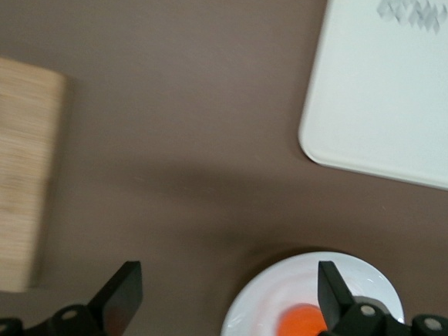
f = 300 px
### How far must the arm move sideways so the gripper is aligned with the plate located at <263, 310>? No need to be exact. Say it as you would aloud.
Twenty-seven millimetres right.

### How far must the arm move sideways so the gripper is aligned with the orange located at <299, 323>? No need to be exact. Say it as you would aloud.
Seventy-one millimetres right.

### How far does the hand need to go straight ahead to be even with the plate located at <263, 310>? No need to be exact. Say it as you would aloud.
One hundred ninety millimetres.

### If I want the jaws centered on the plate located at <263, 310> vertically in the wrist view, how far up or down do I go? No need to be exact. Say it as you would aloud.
One hundred forty-eight millimetres down.

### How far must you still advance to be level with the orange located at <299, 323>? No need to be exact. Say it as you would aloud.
One hundred eighty-four millimetres.

